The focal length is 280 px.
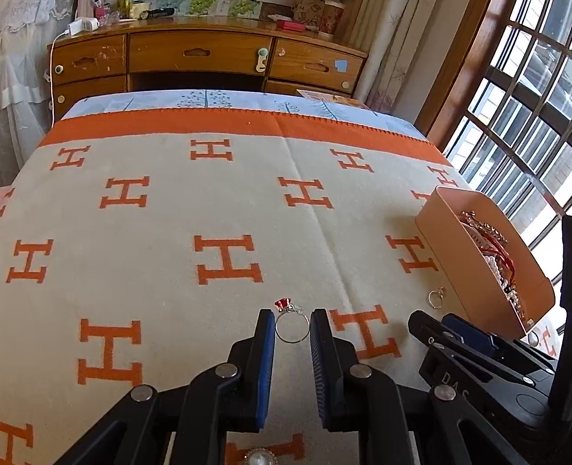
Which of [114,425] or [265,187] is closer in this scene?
[114,425]

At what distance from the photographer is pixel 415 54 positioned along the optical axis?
779 millimetres

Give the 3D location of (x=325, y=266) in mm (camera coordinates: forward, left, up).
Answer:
(215, -31, -26)

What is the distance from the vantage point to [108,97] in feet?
1.172

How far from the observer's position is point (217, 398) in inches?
2.53

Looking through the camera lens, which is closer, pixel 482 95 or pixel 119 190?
pixel 119 190

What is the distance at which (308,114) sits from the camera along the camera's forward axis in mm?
417

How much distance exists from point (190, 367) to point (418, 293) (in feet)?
0.623

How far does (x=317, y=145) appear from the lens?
0.346m

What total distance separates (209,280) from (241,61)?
0.880 m

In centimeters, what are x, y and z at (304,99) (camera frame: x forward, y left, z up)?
(46.5, -3.3, 24.4)

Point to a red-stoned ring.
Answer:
(291, 326)

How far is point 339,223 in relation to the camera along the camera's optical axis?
0.830ft

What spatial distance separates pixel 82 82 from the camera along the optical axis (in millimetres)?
678

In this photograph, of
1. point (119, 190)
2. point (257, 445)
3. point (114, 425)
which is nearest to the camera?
point (114, 425)

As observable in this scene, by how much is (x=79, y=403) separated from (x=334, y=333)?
0.176 meters

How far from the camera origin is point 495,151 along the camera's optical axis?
66.4 cm

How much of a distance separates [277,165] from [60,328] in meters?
0.256
